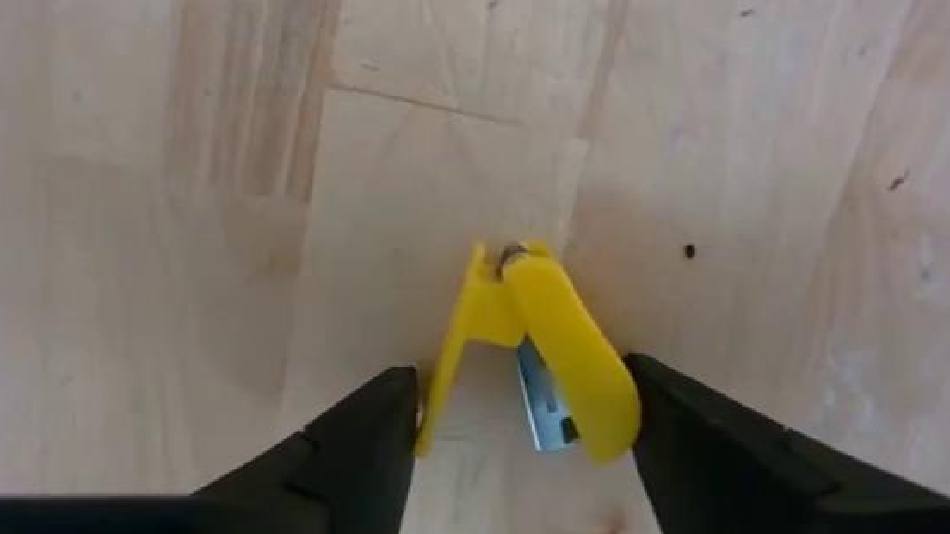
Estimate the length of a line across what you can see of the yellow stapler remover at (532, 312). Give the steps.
Physical size ~ 3.3 cm
Opposite edges: (528, 418), (535, 241)
Size in pixels = sqrt((535 - 528)**2 + (418 - 241)**2) = 177 px
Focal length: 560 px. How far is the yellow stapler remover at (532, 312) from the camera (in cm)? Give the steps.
Distance = focal length * physical size / size in pixels = 560 * 3.3 / 177 = 10.4 cm
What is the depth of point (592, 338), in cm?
9.0
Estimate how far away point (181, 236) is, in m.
0.098
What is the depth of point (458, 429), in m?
0.105
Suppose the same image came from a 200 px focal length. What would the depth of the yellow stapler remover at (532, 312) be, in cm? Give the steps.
Distance = focal length * physical size / size in pixels = 200 * 3.3 / 177 = 3.7 cm
